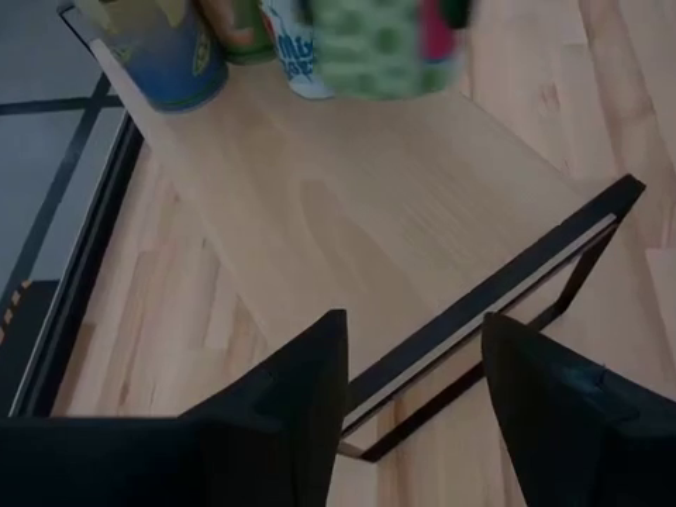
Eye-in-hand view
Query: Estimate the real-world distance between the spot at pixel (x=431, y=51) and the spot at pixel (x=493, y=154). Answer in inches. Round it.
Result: 5 in
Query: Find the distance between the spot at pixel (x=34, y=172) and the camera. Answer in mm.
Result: 1837 mm
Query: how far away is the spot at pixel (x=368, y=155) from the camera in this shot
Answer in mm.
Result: 297 mm
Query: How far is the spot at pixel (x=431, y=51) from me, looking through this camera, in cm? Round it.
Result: 17 cm
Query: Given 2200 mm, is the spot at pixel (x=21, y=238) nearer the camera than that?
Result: yes
